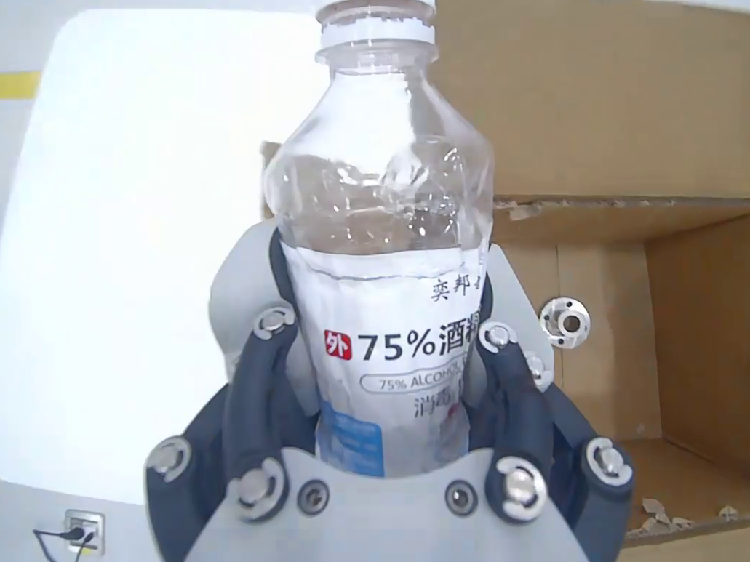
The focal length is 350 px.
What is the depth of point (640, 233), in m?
0.346
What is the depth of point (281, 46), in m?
0.430
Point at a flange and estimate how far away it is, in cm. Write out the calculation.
Position in the image: (567, 323)
Edges: (553, 298), (578, 345)
Span in pixels = sqrt((578 - 553)^2 + (345 - 298)^2) = 53 px
Actual span: about 5.9 cm
Distance from the camera = focal length * actual span / span in pixels = 350 * 5.9 / 53 = 39.0 cm
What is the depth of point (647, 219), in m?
0.292
